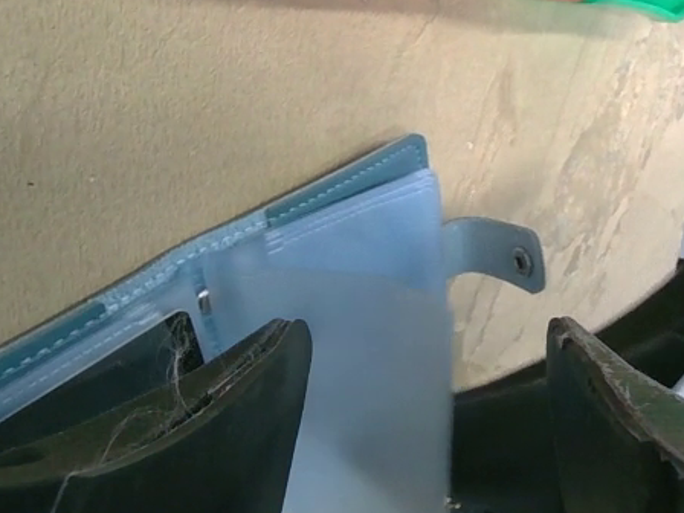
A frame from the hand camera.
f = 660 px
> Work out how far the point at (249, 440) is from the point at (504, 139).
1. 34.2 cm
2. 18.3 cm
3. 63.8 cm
2. 18.3 cm
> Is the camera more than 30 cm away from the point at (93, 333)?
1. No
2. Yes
1. No
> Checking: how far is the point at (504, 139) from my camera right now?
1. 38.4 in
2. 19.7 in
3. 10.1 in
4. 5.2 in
3. 10.1 in
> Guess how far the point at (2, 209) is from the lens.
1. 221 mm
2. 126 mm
2. 126 mm
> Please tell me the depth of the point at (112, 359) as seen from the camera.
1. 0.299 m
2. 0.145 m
2. 0.145 m
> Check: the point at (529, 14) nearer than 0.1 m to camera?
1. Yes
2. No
2. No
